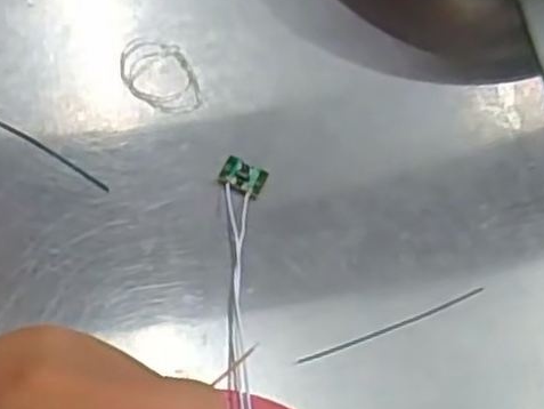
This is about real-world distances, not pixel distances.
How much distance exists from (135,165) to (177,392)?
0.109 metres

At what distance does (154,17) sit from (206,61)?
0.093 feet

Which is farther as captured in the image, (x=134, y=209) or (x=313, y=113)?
(x=313, y=113)

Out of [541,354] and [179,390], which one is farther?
[541,354]

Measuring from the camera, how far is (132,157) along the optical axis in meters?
0.305

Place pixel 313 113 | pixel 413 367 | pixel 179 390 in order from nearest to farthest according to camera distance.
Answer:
pixel 179 390 < pixel 413 367 < pixel 313 113

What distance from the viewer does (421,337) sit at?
0.300m

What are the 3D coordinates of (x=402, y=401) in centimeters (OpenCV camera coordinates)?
(4.4, 6.8, 28.9)

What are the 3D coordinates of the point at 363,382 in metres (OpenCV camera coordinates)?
(0.031, 0.061, 0.290)

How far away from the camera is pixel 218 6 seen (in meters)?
0.342

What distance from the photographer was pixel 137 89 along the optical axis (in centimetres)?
32.1

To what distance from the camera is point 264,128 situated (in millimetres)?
322

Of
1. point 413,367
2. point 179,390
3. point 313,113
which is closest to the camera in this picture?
point 179,390

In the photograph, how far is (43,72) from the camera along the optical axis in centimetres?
31.7

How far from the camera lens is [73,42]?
325mm

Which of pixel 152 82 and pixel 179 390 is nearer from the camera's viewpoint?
pixel 179 390

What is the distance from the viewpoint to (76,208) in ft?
0.991

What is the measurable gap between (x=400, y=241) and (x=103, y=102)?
12.4 centimetres

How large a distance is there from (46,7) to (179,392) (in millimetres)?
180

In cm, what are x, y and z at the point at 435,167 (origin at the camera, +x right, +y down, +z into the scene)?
(6.3, -1.4, 33.0)

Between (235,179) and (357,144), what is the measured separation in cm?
5.4

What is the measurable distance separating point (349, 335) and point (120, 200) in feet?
0.313

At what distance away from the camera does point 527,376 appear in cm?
30.0
